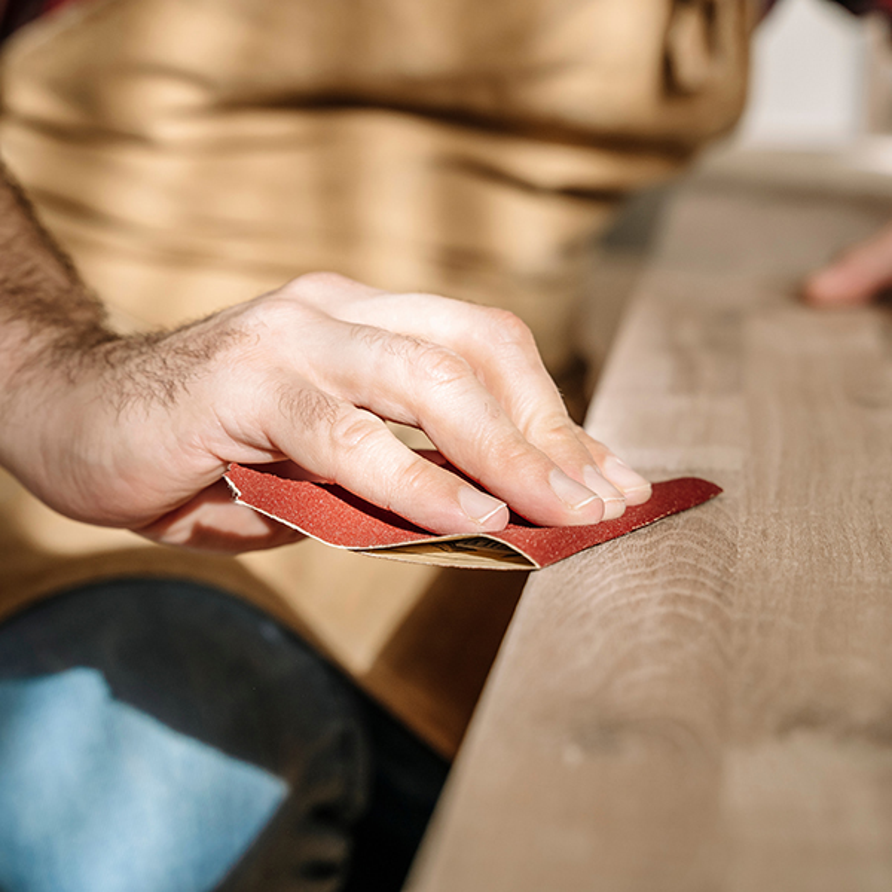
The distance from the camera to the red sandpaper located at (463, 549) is 32.0 centimetres.
